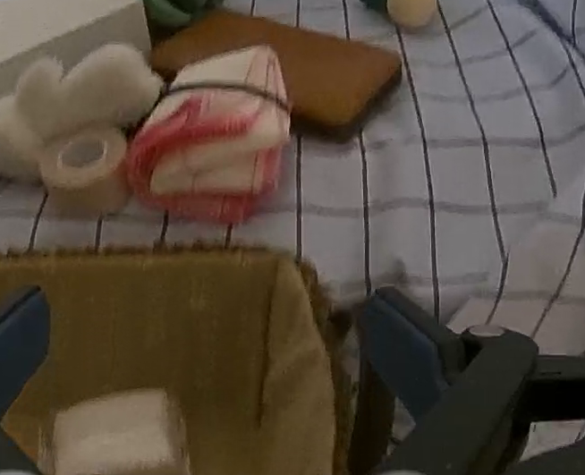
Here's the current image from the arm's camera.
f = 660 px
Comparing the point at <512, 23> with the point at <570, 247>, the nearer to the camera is the point at <570, 247>.
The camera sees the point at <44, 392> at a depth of thirty-three centimetres.
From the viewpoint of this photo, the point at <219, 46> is forty-one centimetres away.
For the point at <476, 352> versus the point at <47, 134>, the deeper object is the point at <47, 134>.
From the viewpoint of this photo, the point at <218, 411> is thirty-three centimetres away.
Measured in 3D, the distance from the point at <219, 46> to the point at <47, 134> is thirteen centimetres.
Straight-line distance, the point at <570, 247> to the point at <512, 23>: eighteen centimetres.
